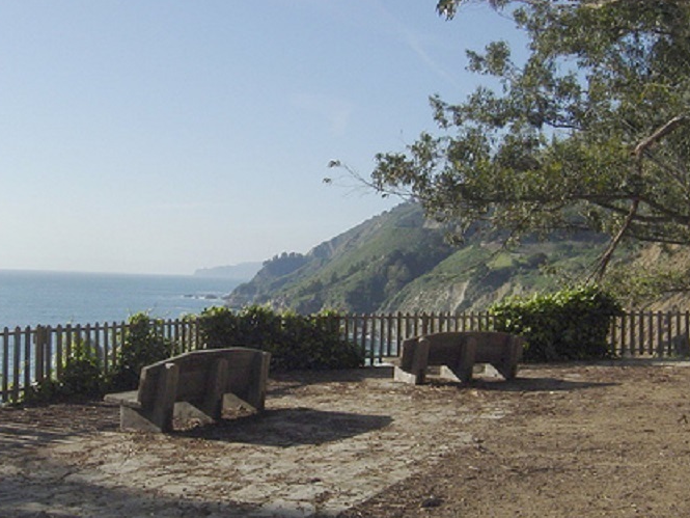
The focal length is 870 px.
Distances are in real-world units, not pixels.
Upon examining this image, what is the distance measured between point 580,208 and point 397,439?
1432 cm

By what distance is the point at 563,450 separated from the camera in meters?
8.08

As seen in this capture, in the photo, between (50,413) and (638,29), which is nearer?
(50,413)

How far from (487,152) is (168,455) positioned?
1713 centimetres

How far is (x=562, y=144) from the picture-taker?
778 inches

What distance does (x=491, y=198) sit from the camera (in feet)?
62.4

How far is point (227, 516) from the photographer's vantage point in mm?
5720

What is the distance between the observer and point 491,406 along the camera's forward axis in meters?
10.9

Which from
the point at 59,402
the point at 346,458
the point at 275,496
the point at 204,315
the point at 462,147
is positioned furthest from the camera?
the point at 462,147

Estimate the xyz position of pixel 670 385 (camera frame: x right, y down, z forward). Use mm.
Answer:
(4841, 1882, 13184)

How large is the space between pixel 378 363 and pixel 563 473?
31.6 feet

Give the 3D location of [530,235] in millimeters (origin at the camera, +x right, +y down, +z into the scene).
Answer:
(4511, -581, 21414)

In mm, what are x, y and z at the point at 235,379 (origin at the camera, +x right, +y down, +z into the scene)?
(-1247, 1364, 9892)

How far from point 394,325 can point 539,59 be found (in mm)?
9911

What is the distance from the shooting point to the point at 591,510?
594cm

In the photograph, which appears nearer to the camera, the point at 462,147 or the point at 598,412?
the point at 598,412

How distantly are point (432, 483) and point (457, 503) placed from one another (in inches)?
24.9

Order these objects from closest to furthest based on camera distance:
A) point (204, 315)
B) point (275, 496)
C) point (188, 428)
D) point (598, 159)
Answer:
point (275, 496), point (188, 428), point (204, 315), point (598, 159)

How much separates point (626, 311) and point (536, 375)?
214 inches

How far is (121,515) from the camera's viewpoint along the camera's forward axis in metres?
5.71

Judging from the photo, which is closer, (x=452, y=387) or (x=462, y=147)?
(x=452, y=387)

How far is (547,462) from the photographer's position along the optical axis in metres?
7.50

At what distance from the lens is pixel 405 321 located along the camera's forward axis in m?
17.7
